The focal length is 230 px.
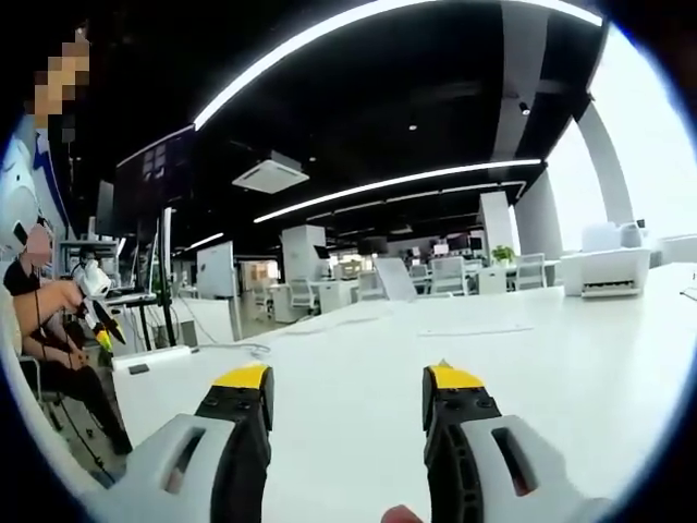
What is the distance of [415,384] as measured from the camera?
0.285 meters

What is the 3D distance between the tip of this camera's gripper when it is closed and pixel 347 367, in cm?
28.1

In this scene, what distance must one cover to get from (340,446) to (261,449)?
154 mm

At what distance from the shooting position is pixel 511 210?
4677mm

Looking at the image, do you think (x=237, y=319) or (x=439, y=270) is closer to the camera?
(x=237, y=319)

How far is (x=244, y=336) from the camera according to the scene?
3.242m

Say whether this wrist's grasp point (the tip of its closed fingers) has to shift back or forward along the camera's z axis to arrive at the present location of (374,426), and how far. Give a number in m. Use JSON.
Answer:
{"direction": "forward", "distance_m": 0.072}

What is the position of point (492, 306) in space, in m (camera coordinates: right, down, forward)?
(0.502, 0.144, 0.673)

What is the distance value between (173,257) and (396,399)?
18.228 feet

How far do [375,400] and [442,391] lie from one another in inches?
8.63

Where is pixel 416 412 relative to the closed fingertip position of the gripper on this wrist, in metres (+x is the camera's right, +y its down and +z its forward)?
(0.067, 0.113, 0.087)

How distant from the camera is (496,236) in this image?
4.497m

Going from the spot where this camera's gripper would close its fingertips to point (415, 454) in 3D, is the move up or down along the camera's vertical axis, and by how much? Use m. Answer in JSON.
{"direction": "down", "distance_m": 0.112}

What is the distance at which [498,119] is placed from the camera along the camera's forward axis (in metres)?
2.100

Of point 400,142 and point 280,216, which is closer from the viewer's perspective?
point 400,142

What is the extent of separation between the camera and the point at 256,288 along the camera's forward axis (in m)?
4.682

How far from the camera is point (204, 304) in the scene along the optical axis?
5.535 feet

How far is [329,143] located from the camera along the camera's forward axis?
9.313ft

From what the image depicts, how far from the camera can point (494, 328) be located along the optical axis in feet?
1.491

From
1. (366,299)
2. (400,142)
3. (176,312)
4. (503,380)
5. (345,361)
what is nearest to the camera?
(503,380)

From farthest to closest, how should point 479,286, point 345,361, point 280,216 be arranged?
point 280,216 > point 479,286 > point 345,361

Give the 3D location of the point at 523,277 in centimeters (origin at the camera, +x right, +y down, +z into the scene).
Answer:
(227.2, 15.8, 233.8)

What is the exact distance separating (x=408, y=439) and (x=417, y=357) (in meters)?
0.225

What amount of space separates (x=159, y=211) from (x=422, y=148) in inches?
135.37

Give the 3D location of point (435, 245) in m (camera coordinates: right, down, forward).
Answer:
(1.945, -0.432, 4.856)

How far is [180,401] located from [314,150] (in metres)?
3.329

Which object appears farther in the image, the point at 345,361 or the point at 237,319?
the point at 237,319
